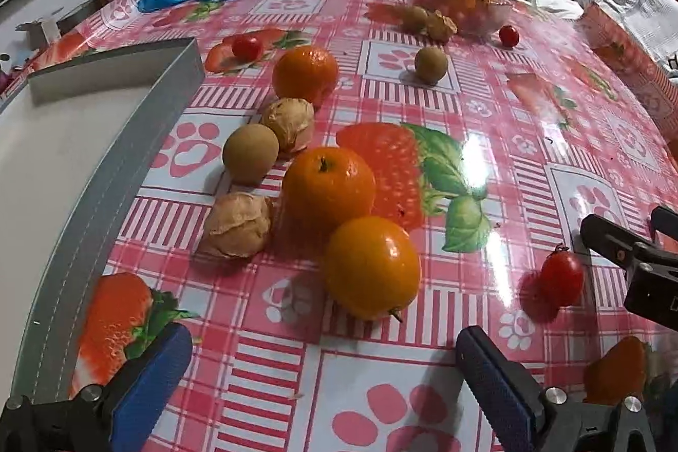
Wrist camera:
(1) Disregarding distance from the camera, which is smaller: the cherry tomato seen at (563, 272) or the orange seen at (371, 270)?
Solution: cherry tomato
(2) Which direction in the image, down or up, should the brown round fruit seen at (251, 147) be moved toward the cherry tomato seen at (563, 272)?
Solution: down
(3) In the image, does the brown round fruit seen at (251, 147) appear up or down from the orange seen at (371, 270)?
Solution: up
